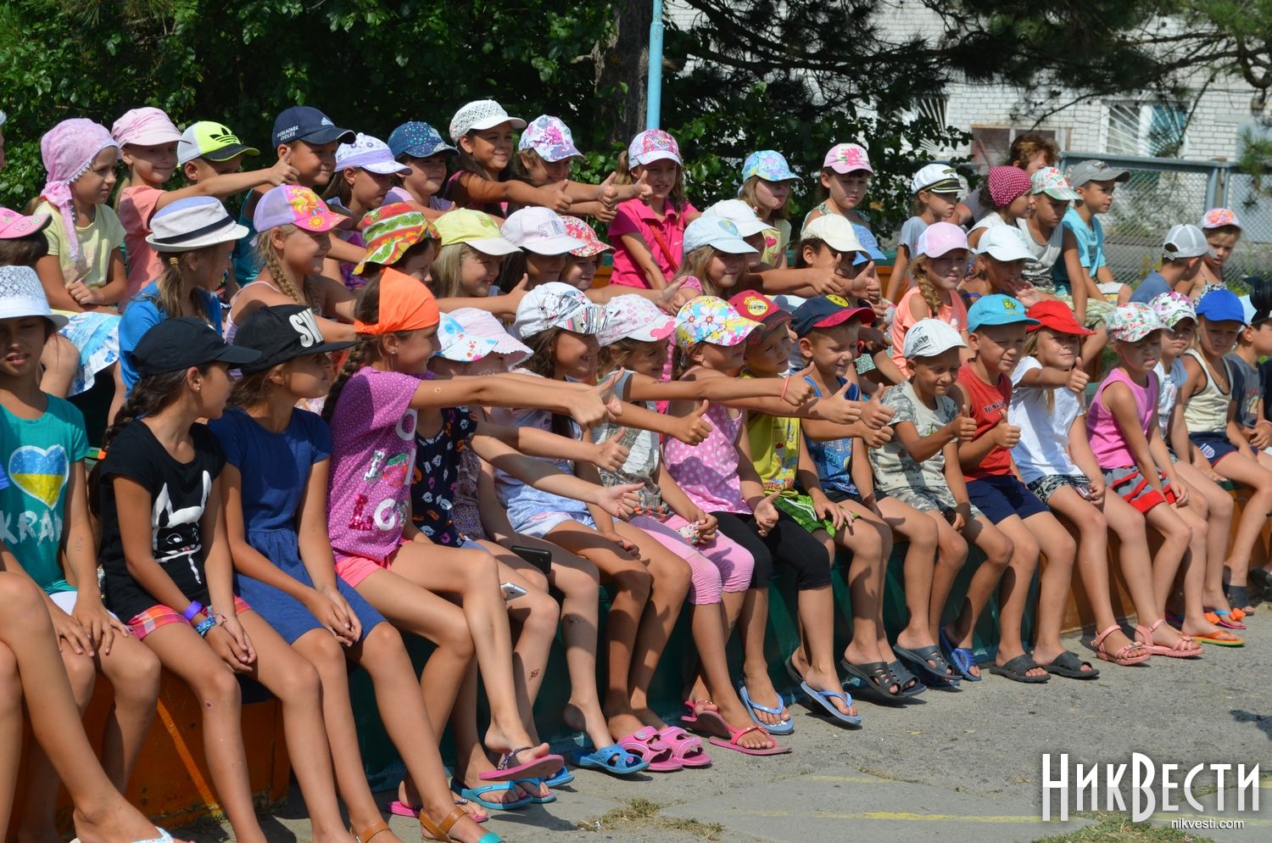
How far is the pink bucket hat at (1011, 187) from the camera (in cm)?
903.1
